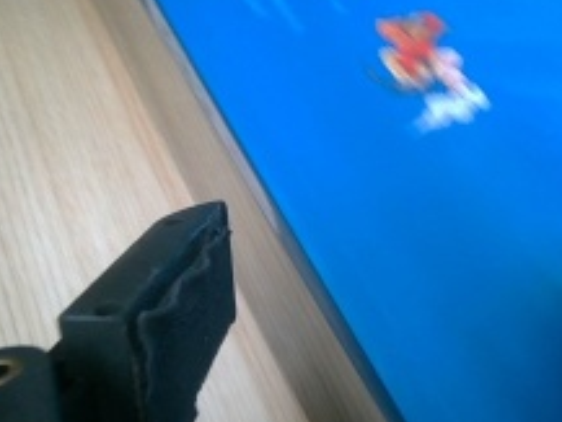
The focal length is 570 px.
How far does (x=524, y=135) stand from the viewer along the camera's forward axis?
11.5 cm

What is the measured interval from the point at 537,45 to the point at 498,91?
0.019 meters

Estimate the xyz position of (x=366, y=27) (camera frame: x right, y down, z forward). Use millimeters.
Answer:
(21, -45, 135)

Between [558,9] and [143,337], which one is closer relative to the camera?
[143,337]

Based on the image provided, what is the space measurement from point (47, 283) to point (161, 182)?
0.121 feet

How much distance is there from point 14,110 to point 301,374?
116 mm

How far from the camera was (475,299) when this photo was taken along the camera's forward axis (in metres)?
0.097

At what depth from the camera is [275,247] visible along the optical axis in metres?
0.144

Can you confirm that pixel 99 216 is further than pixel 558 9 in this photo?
Yes

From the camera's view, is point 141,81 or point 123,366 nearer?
point 123,366

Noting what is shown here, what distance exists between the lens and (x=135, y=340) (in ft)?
0.218

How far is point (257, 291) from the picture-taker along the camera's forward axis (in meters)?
0.144

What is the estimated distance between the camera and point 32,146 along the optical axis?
0.173 metres

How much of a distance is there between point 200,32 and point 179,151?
1.43 inches

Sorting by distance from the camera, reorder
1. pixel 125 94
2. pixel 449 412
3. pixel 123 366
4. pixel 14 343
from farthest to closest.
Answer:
1. pixel 125 94
2. pixel 14 343
3. pixel 449 412
4. pixel 123 366

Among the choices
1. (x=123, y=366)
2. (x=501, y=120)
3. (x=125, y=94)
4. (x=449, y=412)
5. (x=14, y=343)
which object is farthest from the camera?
(x=125, y=94)

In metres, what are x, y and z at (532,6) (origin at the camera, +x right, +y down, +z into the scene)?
(0.066, -0.054, 0.138)

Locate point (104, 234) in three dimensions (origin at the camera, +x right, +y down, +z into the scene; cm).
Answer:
(-4.4, 0.6, 15.7)

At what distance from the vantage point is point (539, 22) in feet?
0.447

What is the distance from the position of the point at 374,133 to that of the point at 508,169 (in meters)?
0.031

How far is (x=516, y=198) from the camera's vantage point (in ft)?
0.350

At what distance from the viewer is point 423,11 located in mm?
134
